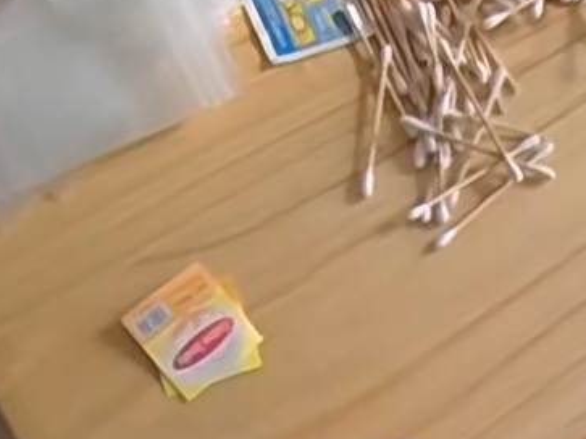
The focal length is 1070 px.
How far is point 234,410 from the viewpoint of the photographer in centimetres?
42.0

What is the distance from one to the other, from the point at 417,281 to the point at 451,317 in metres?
0.020

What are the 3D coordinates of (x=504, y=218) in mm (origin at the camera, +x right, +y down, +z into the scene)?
(90, 0, 450)

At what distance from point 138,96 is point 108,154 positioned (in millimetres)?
27

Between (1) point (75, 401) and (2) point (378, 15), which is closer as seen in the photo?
(1) point (75, 401)

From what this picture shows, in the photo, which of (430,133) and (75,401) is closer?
(75,401)

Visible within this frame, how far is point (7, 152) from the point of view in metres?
0.448

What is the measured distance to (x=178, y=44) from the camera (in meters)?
0.451

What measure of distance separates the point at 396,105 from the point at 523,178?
6.4cm

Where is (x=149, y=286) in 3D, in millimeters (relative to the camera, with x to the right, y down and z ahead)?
(-58, 27, 437)

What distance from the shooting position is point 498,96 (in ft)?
1.542

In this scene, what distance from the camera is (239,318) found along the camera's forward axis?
0.430 metres

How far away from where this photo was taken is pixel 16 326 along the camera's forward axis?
1.399 ft

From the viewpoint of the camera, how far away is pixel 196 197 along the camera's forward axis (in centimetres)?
45.8

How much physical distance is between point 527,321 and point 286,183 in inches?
4.61

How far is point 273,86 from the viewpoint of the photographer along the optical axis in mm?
478

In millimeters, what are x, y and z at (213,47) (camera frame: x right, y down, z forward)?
(-33, -73, 458)

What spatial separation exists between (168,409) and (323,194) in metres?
0.111

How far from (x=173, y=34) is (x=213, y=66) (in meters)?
0.021

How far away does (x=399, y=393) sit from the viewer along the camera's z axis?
1.389ft
